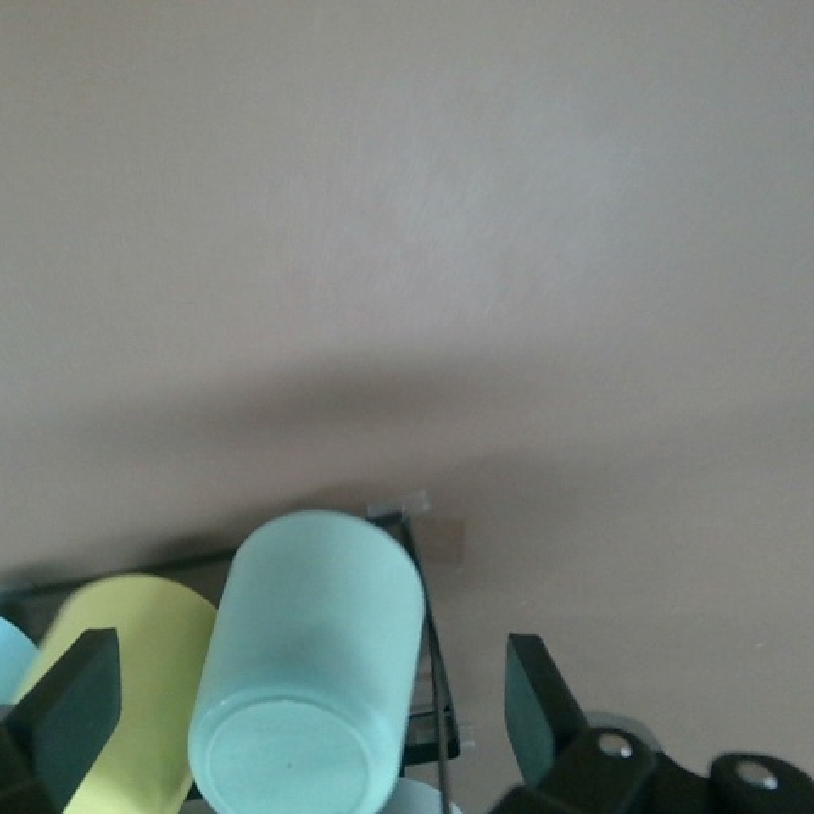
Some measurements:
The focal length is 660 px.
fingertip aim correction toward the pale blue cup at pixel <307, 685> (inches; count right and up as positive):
[-0.2, -0.8]
